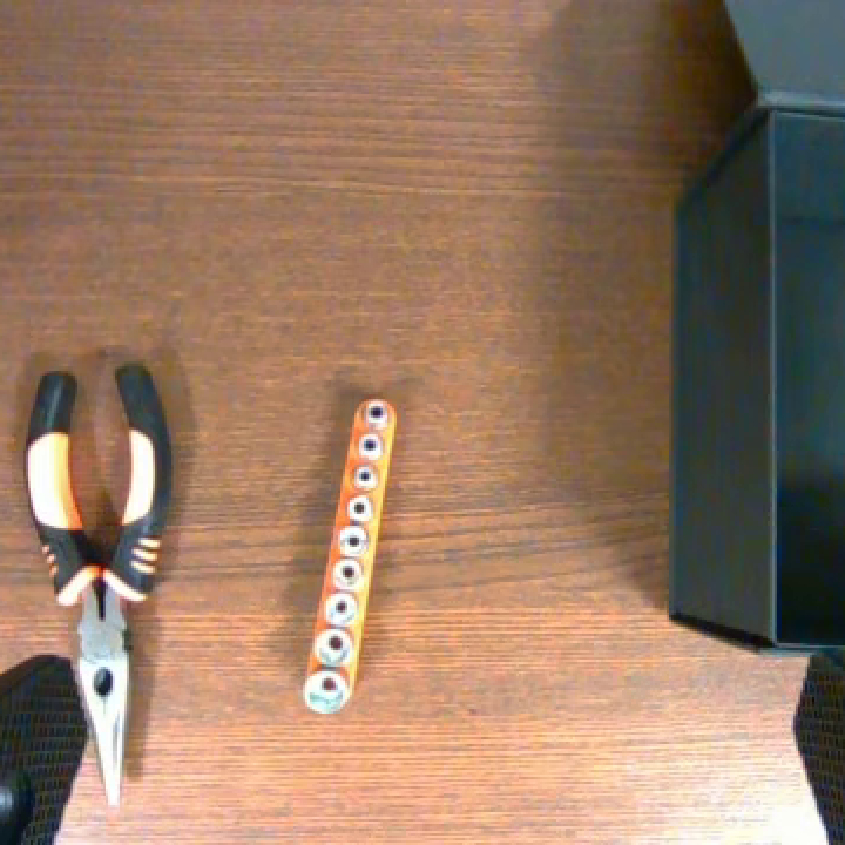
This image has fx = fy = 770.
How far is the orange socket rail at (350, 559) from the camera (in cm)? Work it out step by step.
Real size ≈ 12.0 cm
Opposite edges: (324, 713), (379, 401)
Size in pixels = √((379 − 324)² + (713 − 401)²) = 317 px
Distance = focal length × real size ÷ size in pixels = 770 × 12.0 ÷ 317 = 29.1 cm
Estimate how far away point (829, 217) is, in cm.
33.5
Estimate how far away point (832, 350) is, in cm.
33.0
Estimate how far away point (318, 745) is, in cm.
29.9
